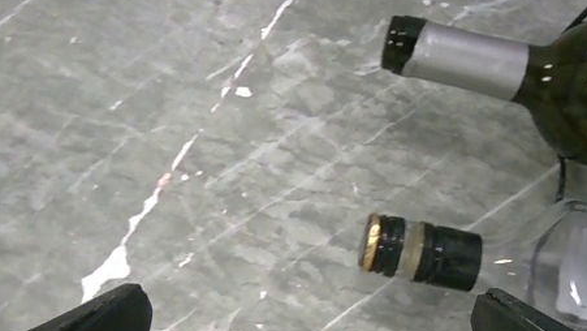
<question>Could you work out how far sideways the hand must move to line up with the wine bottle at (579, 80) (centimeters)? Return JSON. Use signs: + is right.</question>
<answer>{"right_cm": 12}</answer>
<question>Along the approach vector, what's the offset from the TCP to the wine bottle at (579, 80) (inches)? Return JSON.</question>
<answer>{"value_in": 6}</answer>
